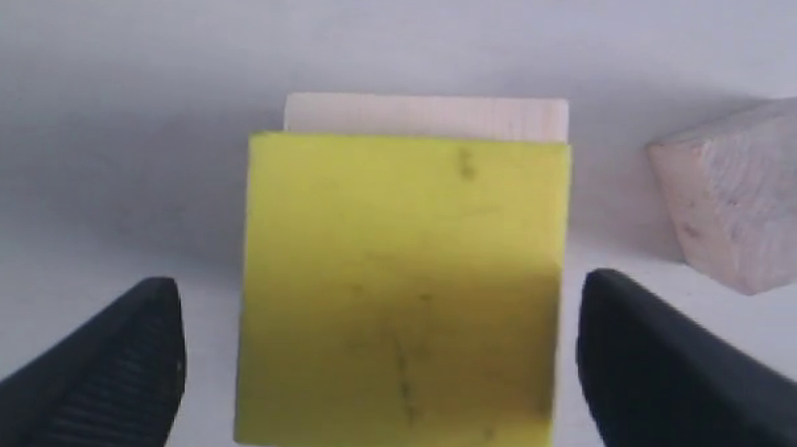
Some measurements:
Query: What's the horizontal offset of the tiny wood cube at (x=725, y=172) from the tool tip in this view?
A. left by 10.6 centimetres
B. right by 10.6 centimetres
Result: B. right by 10.6 centimetres
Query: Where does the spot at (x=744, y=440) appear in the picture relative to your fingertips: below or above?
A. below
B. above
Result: A. below
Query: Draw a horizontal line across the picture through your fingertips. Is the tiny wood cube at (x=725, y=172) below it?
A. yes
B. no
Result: B. no
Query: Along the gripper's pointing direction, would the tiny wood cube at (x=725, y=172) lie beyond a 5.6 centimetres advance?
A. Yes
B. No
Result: A. Yes
